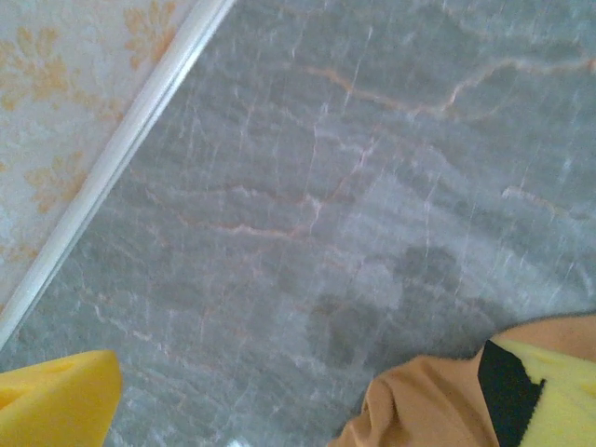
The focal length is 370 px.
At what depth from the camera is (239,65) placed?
0.221 meters

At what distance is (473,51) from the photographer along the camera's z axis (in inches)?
6.96

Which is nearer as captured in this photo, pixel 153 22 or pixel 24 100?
pixel 24 100

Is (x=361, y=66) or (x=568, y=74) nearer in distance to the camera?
(x=568, y=74)

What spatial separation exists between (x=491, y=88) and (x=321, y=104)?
83 mm

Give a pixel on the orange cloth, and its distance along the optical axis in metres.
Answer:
(419, 410), 0.153 metres

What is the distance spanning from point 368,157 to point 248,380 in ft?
0.438

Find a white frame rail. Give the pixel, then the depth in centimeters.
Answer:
(121, 149), 25.5 centimeters

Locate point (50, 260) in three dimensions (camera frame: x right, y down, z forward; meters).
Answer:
(-0.172, 0.025, 0.258)

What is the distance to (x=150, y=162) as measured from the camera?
0.235 m

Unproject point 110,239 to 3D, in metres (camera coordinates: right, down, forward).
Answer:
(-0.120, 0.010, 0.238)

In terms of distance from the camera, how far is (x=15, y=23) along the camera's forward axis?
21.7 cm

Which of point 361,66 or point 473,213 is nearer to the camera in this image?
point 473,213

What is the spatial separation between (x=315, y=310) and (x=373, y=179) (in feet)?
0.241

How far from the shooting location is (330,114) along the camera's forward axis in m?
0.198

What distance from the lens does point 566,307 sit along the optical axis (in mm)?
152

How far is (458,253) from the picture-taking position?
0.168 metres

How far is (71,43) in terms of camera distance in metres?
0.245

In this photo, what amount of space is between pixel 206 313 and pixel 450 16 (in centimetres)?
20.3
